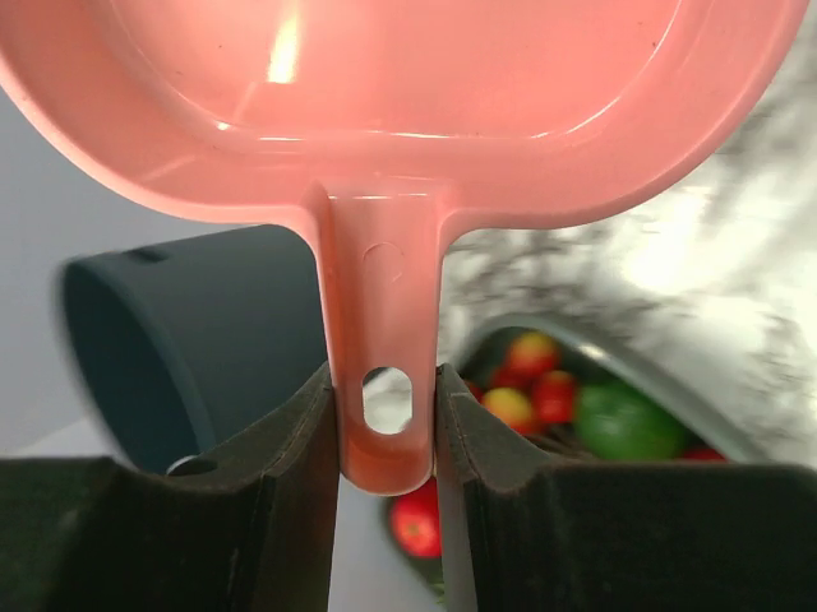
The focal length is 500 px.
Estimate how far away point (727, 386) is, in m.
0.334
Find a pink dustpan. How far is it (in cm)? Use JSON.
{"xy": [381, 128], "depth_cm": 11.8}
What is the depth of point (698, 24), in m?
0.097
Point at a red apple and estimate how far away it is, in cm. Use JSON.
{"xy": [508, 404], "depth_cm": 35.9}
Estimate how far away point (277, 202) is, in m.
0.100
